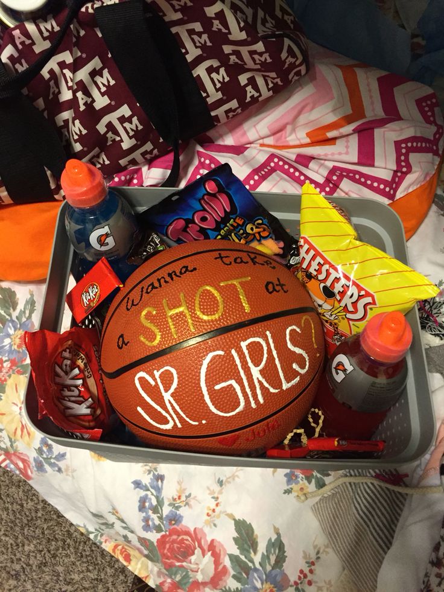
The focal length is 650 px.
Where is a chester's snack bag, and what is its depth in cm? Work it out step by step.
Location: (350, 272)
Endpoints: (300, 203), (403, 313)
Size in the image = √((403 - 300)² + (313 - 203)²) = 151 px
True size ≈ 17.0 cm
Distance from the camera = focal length × true size / size in the image = 650 × 17.0 / 151 = 73.2 cm
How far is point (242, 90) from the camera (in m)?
0.84
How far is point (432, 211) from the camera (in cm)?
92.6
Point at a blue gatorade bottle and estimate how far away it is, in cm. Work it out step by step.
Location: (97, 219)
Endpoints: (72, 159), (123, 280)
Size in the image = √((123 - 72)² + (280 - 159)²) = 131 px
True size ≈ 15.4 cm
Distance from the camera = focal length × true size / size in the image = 650 × 15.4 / 131 = 76.4 cm
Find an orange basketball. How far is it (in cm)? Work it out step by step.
Location: (211, 350)
Endpoints: (102, 358), (323, 341)
Size in the image = √((323 - 102)² + (358 - 341)²) = 222 px
True size ≈ 22.7 cm
Distance from the camera = focal length × true size / size in the image = 650 × 22.7 / 222 = 66.5 cm
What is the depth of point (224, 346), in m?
0.65
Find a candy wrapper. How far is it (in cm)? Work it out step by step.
Location: (218, 215)
Endpoints: (139, 215), (291, 236)
Size in the image = √((291 - 139)² + (236 - 215)²) = 153 px
True size ≈ 19.1 cm
Distance from the camera = focal length × true size / size in the image = 650 × 19.1 / 153 = 81.1 cm
